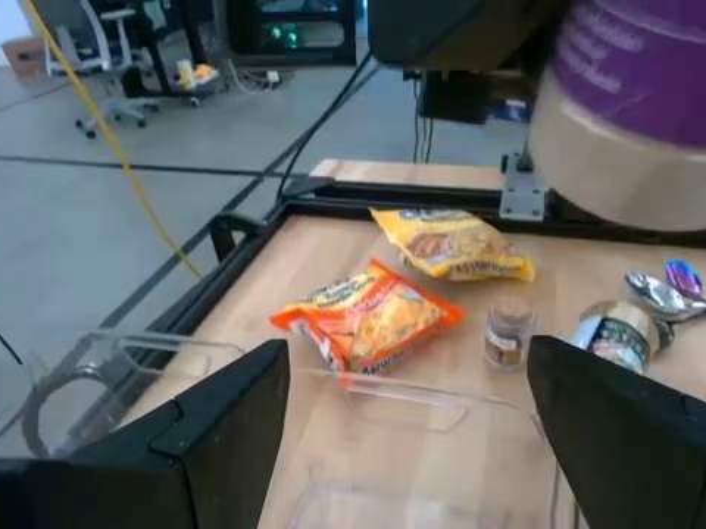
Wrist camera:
Query: Point to a jar, then give the depth in cm.
Result: (x=681, y=102), 6.7 cm
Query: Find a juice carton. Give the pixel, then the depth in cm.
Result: Not in this picture
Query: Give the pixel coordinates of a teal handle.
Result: No teal handle visible
